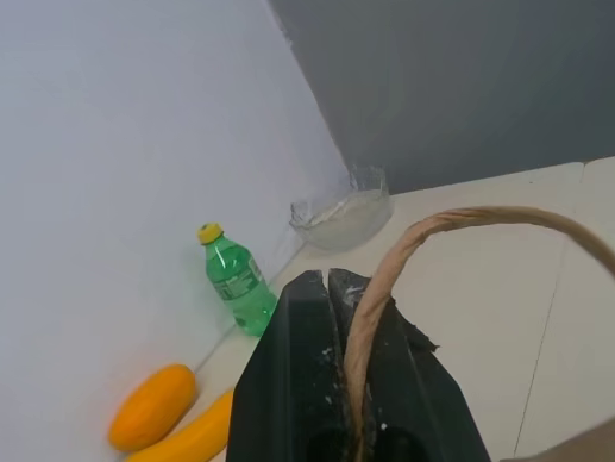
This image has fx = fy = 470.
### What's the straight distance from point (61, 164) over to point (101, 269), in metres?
0.127 meters

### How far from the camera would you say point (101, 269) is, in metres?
0.537 meters

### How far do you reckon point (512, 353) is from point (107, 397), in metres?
0.424 meters

